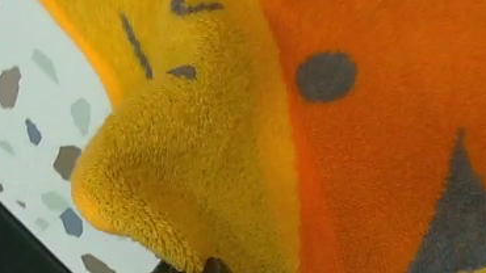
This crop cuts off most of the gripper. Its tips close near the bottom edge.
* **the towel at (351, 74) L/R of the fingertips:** Right.
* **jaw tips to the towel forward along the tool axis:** 58 mm.
